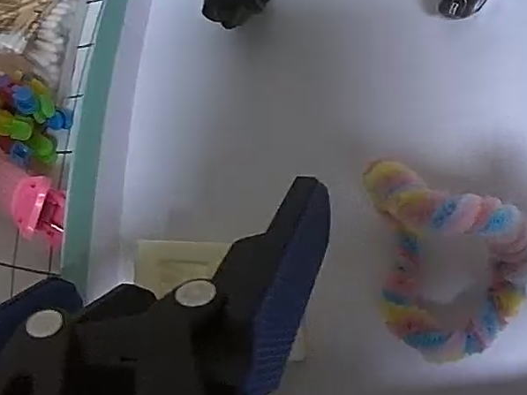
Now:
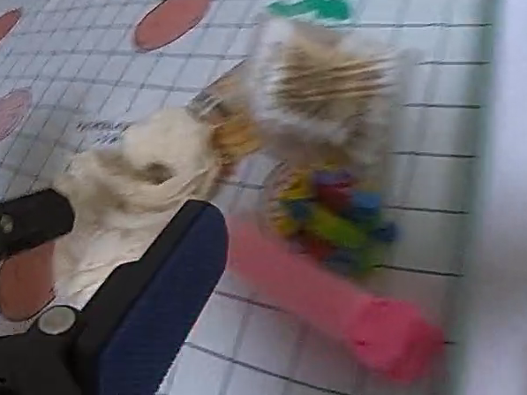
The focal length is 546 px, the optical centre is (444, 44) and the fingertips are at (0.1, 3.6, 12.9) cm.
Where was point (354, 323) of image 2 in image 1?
[17, 205]
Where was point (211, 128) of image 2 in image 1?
out of view
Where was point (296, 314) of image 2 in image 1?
out of view
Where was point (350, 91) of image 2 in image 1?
[32, 2]
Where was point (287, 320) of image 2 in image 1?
out of view
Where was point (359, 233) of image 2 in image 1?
[28, 126]
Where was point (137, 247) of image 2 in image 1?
out of view
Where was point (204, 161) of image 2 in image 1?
out of view
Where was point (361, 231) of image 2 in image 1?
[29, 123]
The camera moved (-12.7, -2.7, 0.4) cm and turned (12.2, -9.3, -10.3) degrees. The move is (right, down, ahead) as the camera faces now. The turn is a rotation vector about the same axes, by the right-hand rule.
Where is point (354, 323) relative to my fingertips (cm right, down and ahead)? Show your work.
In image 1: (17, 205)
Lens distortion: too large to triangulate
Depth by eye ~ 17.3 cm
Right of the camera ~ -3.2 cm
Down from the camera ~ 9.8 cm
Offset = (right, down, depth) - fingertips = (-3.2, 9.8, 17.3) - (0.1, 3.6, 12.9) = (-3.3, 6.2, 4.4) cm
Between the fingers? no
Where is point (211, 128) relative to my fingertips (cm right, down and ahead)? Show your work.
In image 1: out of view, so can't triangulate
Depth by eye ~ 25.5 cm
Right of the camera ~ -11.8 cm
Down from the camera ~ 4.2 cm
Offset = (right, down, depth) - fingertips = (-11.8, 4.2, 25.5) - (0.1, 3.6, 12.9) = (-11.9, 0.6, 12.6) cm
Between the fingers? no
